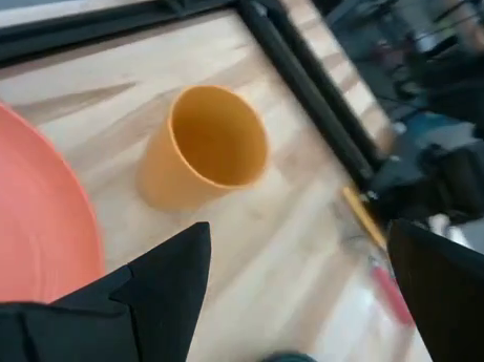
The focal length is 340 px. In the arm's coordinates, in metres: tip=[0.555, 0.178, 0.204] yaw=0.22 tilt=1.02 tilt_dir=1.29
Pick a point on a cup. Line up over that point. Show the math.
Cup: at (204, 146)
Going straight down, the gripper lands at: (112, 304)
Gap right in the picture ≈ 0.034 m
Gap up in the picture ≈ 0.127 m
Picture right, in the arm's axes = (cos(yaw), sin(yaw)) = (cos(0.22), sin(0.22)) = (0.976, 0.218)
Picture up, in the arm's axes = (-sin(yaw), cos(yaw)) = (-0.218, 0.976)
Move = gap right · picture right + gap up · picture up = 0.034 · (0.976, 0.218) + 0.127 · (-0.218, 0.976) = (0.005, 0.131) m
New position = tip + move = (0.555, 0.178) + (0.005, 0.131) = (0.560, 0.309) m
Distance to move = √(0.005² + 0.131²) = 0.131 m
Lined up before the move (within 0.02 m)? 0.131 ≥ 0.02, so no
